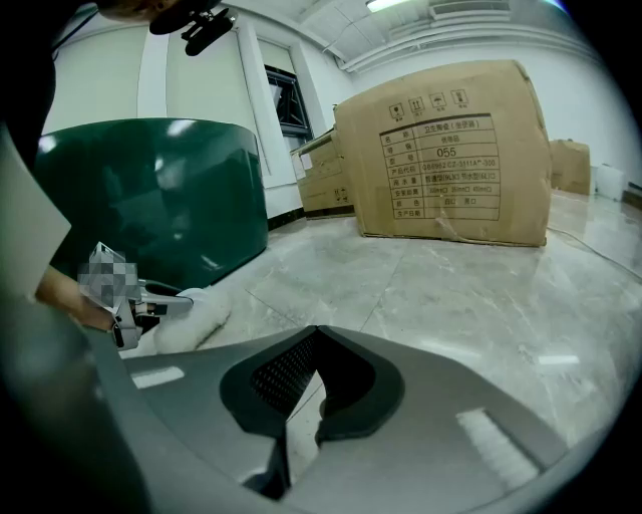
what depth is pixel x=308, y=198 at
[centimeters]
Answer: 105.8
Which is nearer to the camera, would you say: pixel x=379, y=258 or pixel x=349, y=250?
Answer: pixel x=379, y=258
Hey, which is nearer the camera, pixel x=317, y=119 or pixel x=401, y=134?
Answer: pixel x=401, y=134
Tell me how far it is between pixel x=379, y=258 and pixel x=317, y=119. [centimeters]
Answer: 203.7
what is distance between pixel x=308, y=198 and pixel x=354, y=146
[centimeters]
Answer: 71.3
